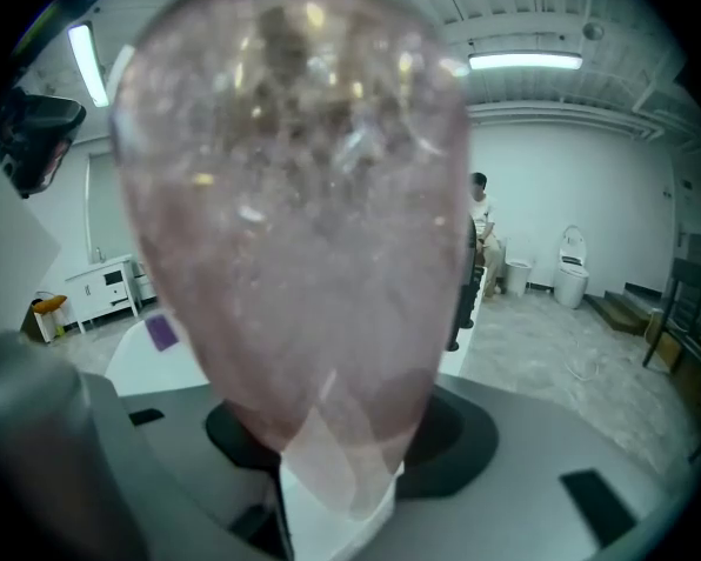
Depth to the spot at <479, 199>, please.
166.9cm
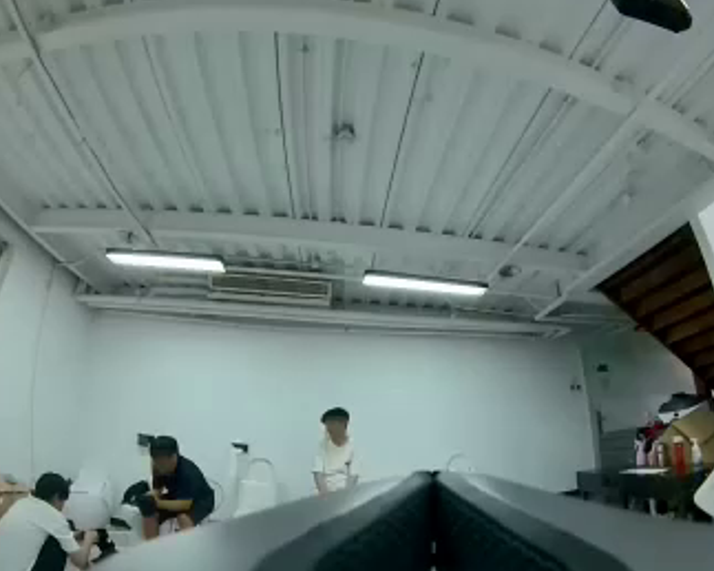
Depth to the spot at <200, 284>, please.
373.2cm
